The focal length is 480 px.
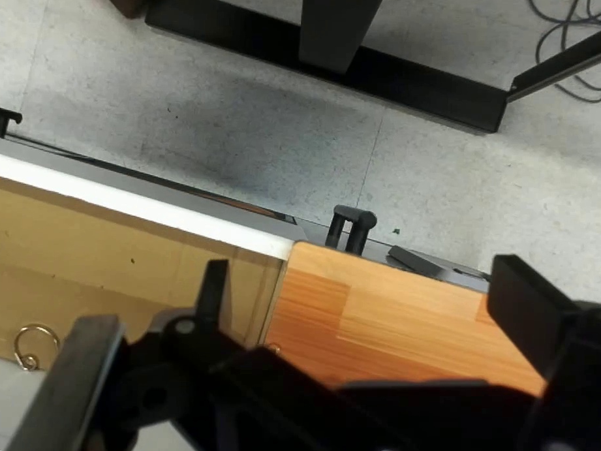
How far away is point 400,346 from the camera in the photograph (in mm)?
260

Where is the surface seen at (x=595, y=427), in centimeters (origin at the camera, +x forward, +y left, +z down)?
(7.5, -4.5, 3.1)

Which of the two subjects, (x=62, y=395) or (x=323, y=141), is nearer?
(x=62, y=395)

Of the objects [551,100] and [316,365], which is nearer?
[316,365]

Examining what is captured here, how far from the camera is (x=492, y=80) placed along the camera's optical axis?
33.85 inches

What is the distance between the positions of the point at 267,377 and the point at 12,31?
984mm

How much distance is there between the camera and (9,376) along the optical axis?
34.4 centimetres

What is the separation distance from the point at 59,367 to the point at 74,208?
26.7cm

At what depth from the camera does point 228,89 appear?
85.3cm

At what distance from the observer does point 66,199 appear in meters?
0.334

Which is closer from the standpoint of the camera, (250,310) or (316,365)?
(316,365)

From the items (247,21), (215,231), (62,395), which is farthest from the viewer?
(247,21)

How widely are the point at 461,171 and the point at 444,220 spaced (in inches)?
3.64

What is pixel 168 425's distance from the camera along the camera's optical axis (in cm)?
35.0

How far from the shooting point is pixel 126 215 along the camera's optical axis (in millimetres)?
334

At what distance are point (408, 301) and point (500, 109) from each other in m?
0.678

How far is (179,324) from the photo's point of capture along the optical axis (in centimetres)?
11.2

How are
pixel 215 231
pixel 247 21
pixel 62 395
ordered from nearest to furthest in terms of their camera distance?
1. pixel 62 395
2. pixel 215 231
3. pixel 247 21

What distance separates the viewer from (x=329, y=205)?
0.870 m

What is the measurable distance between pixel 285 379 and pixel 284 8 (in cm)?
84.7

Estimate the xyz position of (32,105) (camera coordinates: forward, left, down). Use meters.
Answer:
(0.850, 0.485, -0.218)

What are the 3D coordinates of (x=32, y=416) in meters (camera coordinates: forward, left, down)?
(0.083, 0.048, 0.034)

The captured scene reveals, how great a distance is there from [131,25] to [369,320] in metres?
0.788
